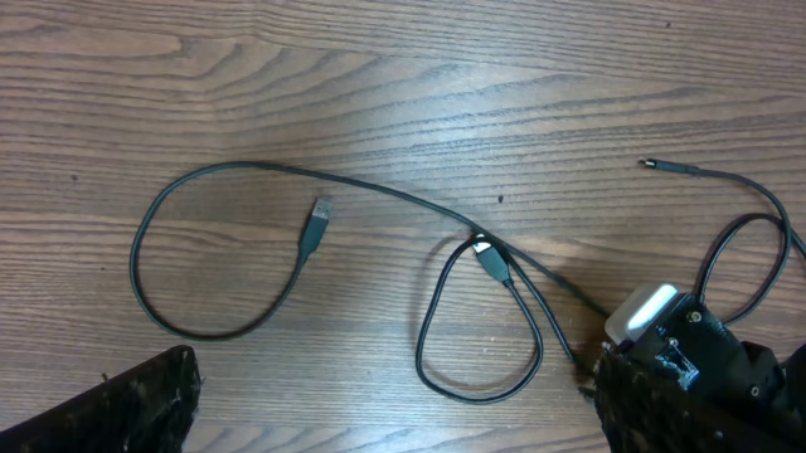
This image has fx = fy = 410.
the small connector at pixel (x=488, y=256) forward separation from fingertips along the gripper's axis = 19 centimetres.
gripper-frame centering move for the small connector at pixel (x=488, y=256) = Right: 6 centimetres and down: 8 centimetres.
